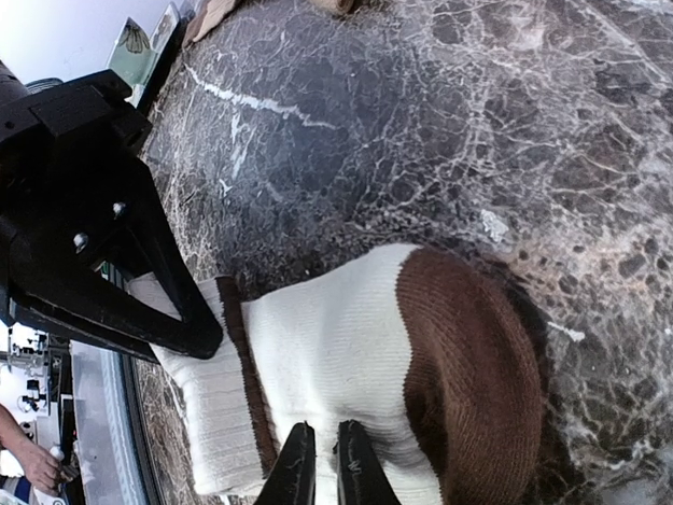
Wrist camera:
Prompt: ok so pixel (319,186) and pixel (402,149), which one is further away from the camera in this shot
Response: The more distant is pixel (319,186).

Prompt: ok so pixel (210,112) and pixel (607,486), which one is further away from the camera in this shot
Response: The more distant is pixel (210,112).

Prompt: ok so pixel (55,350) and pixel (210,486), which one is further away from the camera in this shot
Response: The more distant is pixel (55,350).

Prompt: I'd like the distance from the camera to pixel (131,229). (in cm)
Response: That's 12.9 centimetres.

